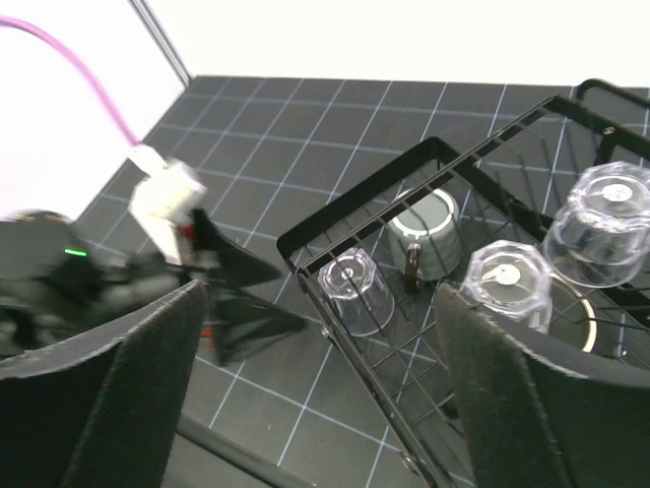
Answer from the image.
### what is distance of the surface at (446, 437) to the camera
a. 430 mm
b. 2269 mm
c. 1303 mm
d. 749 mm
a

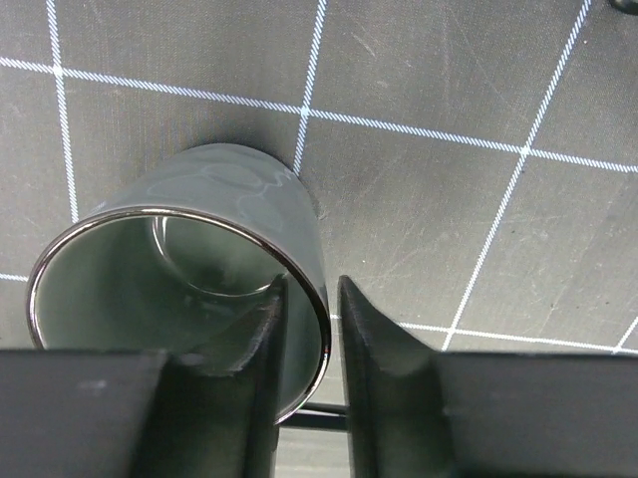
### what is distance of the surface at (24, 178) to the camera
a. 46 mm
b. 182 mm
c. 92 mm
b

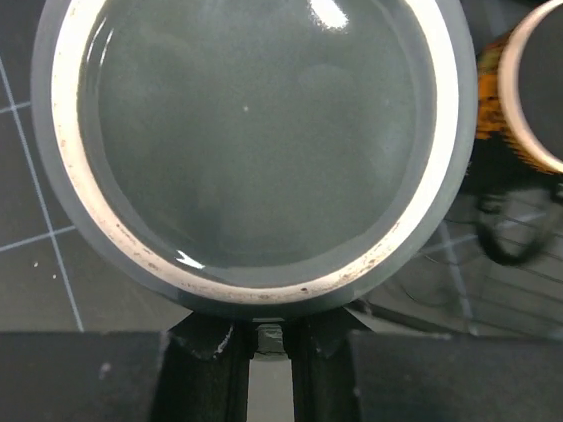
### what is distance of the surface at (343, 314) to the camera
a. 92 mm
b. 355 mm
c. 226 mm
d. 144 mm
a

